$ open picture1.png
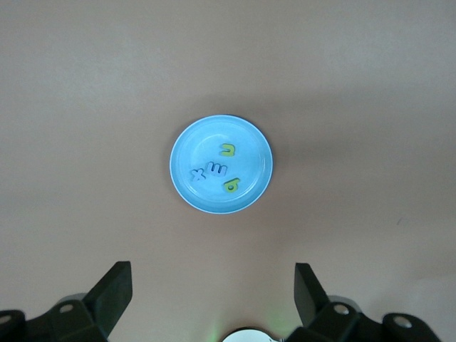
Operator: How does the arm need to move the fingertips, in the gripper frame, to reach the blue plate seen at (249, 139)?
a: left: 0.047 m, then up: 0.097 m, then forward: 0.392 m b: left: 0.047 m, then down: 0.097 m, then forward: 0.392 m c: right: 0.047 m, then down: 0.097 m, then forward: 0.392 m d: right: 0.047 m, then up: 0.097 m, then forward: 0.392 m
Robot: d
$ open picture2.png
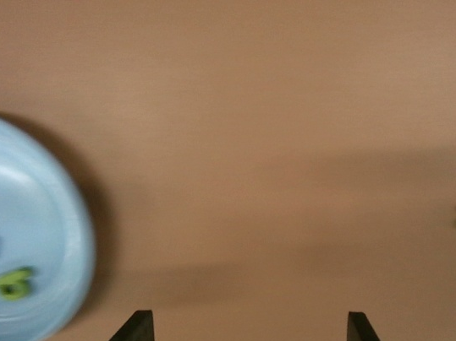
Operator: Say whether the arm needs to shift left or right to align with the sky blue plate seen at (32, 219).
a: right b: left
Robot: b
